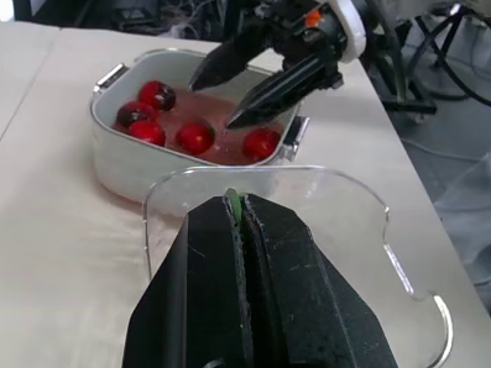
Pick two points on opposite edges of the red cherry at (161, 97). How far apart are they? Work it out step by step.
Real span ≈ 3.1 cm
Endpoints: (143, 88), (175, 104)
Span in pixels = √((175 − 143)² + (104 − 88)²) = 36 px
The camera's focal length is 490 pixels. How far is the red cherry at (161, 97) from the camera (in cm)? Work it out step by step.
Depth = focal length × real span / span in pixels = 490 × 3.1 / 36 = 42.2 cm
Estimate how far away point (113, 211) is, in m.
0.379
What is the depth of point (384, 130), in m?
0.509
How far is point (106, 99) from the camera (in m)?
0.365
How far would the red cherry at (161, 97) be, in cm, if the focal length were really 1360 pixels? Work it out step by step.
Depth = focal length × real span / span in pixels = 1360 × 3.1 / 36 = 117.1 cm
